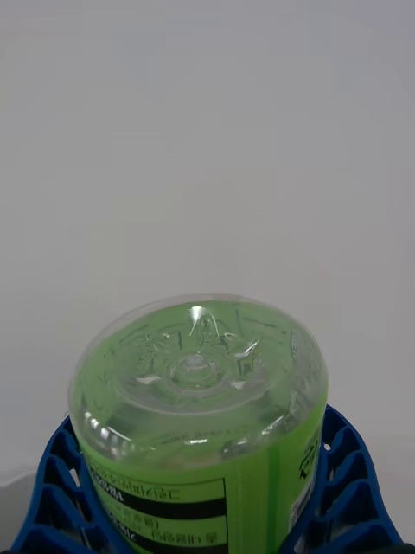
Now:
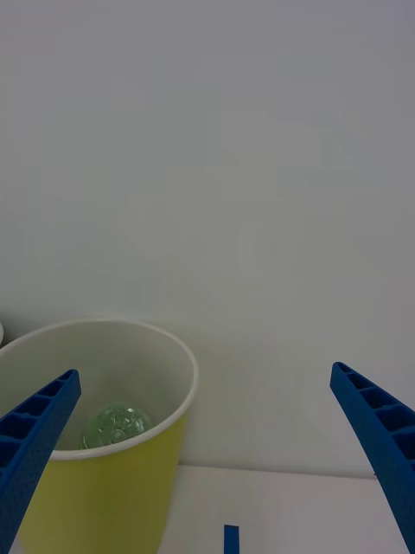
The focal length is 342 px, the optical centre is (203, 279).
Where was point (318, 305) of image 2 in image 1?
out of view
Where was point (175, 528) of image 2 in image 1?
out of view
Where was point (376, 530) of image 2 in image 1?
out of view
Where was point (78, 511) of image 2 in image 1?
out of view
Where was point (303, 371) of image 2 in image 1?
out of view
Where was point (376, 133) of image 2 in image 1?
out of view
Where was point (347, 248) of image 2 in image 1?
out of view
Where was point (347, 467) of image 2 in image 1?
out of view
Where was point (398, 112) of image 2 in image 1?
out of view
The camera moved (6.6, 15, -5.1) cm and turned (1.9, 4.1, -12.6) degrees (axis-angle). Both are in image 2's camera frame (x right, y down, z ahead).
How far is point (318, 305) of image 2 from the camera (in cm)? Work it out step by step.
In image 1: out of view, so can't triangulate
Estimated depth ≈ 41.9 cm
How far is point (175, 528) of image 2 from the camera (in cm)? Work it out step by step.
In image 1: out of view, so can't triangulate
Estimated depth ≈ 42.1 cm
